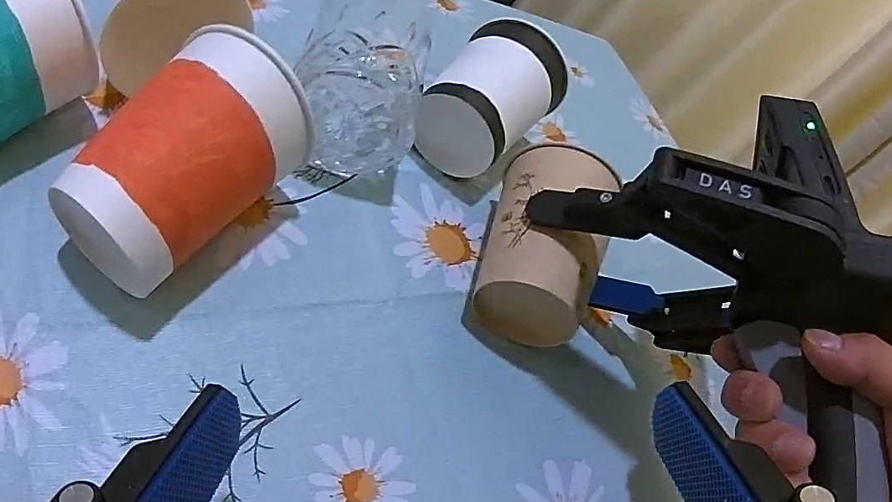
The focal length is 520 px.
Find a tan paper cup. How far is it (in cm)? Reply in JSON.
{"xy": [536, 256], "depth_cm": 22.4}
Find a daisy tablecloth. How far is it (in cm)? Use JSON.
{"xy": [28, 273], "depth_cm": 15.3}
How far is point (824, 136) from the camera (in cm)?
19.3
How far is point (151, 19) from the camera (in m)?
0.182
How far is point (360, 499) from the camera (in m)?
0.179
